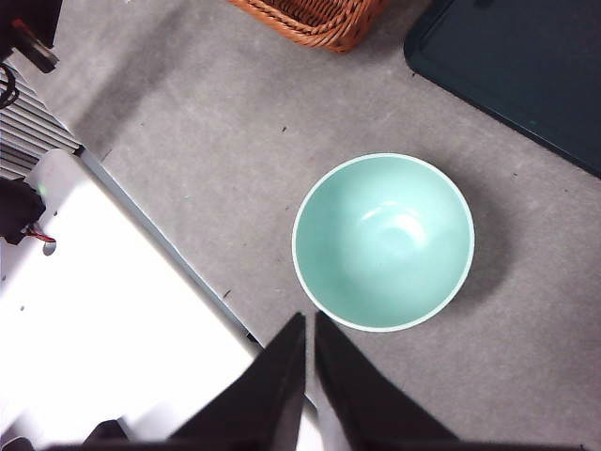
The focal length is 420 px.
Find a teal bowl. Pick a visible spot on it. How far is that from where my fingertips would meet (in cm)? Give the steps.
Where the fingertips would meet: at (311, 325), depth ≈ 12.3 cm
Teal bowl: at (382, 234), depth ≈ 33.4 cm
Ahead = object depth - fingertip depth = 33.4 - 12.3 = 21.1 cm
Right of the fingertips ≈ 5.8 cm
Down from the fingertips ≈ -2.2 cm
Distance = √(ahead² + right² + down²) = √(21.1² + 5.8² + (-2.2)²) = 22.0 cm
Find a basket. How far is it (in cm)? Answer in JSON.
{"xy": [334, 25], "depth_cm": 32.2}
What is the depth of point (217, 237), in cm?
38.8
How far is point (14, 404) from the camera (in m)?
0.423
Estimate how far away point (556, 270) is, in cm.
28.6
